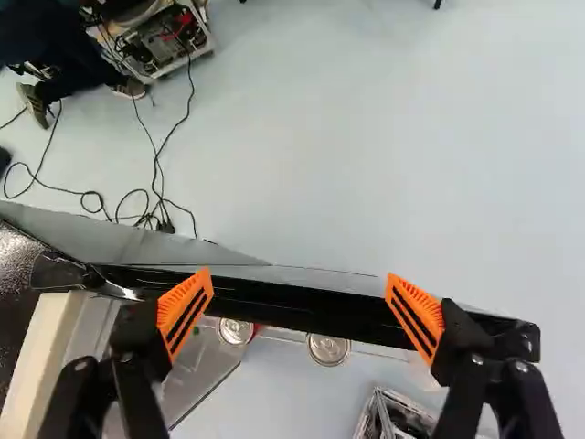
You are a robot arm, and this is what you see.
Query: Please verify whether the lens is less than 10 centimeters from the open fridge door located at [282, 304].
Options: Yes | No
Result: No
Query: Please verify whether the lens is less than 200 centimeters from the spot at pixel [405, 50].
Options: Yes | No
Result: Yes
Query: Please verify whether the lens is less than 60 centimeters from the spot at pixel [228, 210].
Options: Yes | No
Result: No
